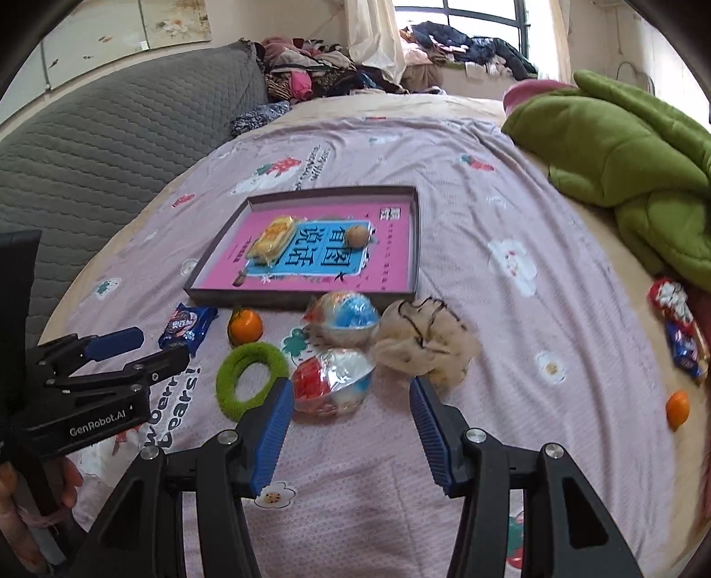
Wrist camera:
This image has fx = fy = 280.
(1) Which is nearer in depth, the surface at (x=423, y=271) or the surface at (x=447, y=318)?
Solution: The surface at (x=447, y=318) is nearer the lens.
(2) the depth at the surface at (x=262, y=104)?
Solution: The depth is 1346 millimeters.
(3) Which sits in front relative to the camera, the surface at (x=442, y=498) or the surface at (x=553, y=133)?
Solution: The nearer one is the surface at (x=442, y=498).
(4) What's the camera depth reading for the surface at (x=282, y=193)?
Solution: 453 millimeters or so.
(5) how far between the surface at (x=430, y=199) and the surface at (x=447, y=318)
Solution: It's about 256 millimeters.
(6) What's the depth to the surface at (x=430, y=199)?
Solution: Estimated at 427 millimeters.
